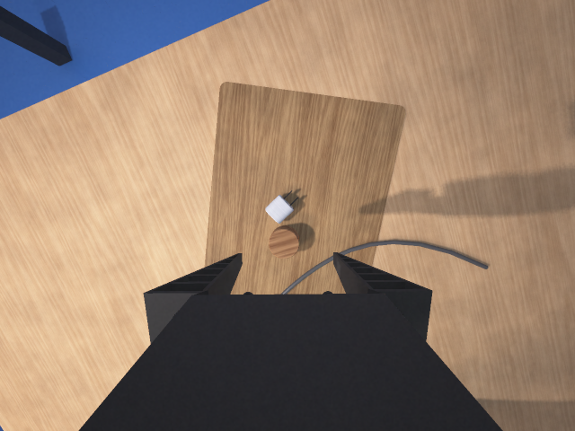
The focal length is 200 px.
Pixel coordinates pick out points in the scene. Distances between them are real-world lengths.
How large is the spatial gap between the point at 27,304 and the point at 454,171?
2.314 feet

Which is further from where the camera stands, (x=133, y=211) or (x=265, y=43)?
(x=133, y=211)

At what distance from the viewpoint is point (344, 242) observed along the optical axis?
299 mm

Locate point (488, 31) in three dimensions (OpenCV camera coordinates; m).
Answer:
(0.253, -0.232, 0.253)

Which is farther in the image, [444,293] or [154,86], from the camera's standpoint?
[444,293]

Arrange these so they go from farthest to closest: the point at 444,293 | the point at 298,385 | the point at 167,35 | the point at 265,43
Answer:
the point at 167,35 → the point at 444,293 → the point at 265,43 → the point at 298,385

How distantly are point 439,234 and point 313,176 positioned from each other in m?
0.204

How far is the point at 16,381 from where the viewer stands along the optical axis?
362mm

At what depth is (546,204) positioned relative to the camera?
28.0cm

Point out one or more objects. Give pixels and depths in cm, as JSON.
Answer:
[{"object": "cylinder", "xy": [284, 241], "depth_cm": 27.5}, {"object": "plug", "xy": [279, 208], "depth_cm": 27.3}]

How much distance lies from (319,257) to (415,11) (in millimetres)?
344

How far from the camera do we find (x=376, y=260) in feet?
0.991

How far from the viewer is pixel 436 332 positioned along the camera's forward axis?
31.5cm

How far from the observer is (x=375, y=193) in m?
0.286

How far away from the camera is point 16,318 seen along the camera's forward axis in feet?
1.124

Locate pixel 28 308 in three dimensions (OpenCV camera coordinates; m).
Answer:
(-0.438, 0.157, 0.339)

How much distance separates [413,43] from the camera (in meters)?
0.258

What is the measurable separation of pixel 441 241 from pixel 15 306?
69.7 cm
